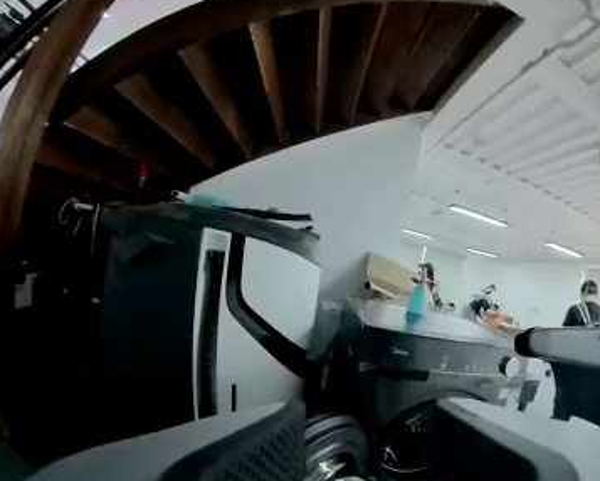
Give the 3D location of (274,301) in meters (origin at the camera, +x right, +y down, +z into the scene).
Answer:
(-0.076, 0.174, 0.733)

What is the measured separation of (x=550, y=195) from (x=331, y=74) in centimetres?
349.7

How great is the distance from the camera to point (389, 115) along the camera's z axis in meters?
1.986

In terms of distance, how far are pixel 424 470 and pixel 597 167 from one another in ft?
10.953

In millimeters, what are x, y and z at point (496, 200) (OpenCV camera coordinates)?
(3187, -780, 3408)

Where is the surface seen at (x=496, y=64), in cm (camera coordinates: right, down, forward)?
(110.0, -115.6, 112.4)

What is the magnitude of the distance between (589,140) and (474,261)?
5548mm

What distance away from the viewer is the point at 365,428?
569 millimetres

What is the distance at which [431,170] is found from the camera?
11.128 feet

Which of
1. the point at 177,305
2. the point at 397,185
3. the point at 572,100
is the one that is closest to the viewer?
the point at 177,305

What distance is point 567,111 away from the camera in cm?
128.1

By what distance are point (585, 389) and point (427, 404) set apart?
1.870ft

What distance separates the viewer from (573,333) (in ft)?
0.359

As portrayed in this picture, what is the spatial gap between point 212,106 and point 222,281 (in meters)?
1.015

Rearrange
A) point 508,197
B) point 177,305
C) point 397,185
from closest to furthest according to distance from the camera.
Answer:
1. point 177,305
2. point 397,185
3. point 508,197

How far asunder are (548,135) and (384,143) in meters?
1.669

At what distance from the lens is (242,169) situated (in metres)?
2.027

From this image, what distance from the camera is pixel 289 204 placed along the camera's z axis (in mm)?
2023

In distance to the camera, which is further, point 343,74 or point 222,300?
point 343,74

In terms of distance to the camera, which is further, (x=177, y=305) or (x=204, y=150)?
(x=204, y=150)

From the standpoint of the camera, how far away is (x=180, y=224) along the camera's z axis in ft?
2.289

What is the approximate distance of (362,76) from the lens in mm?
1403

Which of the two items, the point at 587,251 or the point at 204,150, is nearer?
the point at 204,150
